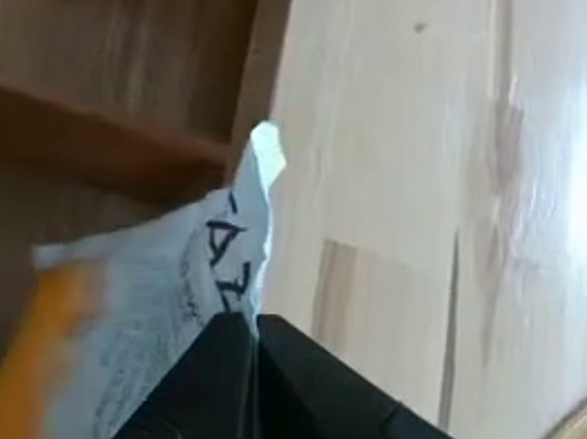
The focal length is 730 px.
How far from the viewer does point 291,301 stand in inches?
7.76

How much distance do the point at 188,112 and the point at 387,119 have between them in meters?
0.07

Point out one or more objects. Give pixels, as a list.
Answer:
- white-and-orange tea sachet [126,335]

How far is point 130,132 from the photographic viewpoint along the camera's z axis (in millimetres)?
144

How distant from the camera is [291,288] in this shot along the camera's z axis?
19.8 cm

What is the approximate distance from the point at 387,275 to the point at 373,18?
8.2 centimetres

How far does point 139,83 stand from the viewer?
0.612 ft

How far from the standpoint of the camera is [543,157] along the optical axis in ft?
0.83

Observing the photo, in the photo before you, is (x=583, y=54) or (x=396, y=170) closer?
(x=396, y=170)

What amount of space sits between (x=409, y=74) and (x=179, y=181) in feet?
0.33

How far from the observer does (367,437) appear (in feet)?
0.23

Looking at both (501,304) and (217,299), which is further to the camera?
(501,304)

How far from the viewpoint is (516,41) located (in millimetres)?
260

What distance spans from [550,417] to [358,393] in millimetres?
167

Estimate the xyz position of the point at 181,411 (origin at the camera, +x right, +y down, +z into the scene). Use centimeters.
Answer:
(-1.1, 1.9, 7.2)

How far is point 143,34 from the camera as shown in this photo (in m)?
0.19

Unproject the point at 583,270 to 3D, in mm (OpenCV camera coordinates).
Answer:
(92, 17, 248)
